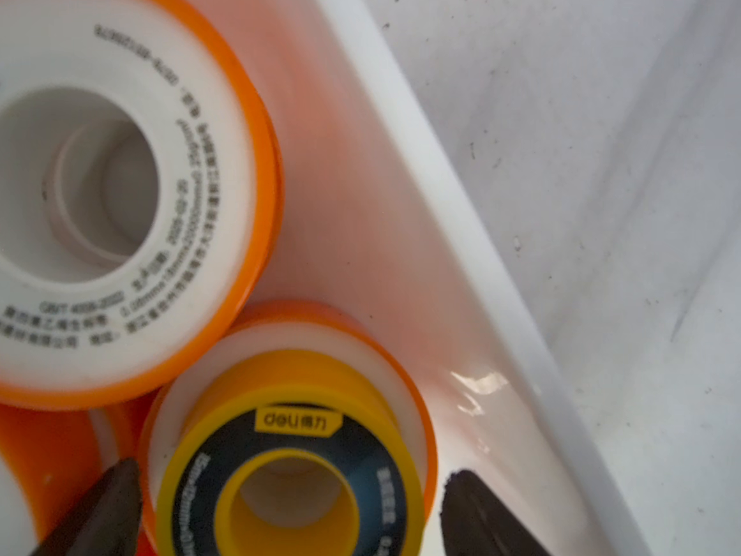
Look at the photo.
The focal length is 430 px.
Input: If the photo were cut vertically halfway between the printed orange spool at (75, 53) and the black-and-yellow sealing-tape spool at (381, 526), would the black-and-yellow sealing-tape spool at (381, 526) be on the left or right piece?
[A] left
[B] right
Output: B
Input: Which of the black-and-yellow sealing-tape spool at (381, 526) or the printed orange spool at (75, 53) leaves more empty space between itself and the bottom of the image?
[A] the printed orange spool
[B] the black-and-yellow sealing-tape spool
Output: A
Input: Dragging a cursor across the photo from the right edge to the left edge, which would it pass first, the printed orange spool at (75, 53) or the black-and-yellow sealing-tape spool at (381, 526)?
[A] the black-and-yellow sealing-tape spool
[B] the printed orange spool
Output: A
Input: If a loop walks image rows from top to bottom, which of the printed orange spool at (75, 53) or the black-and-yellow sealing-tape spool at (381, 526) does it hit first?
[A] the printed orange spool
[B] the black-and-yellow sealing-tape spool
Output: A
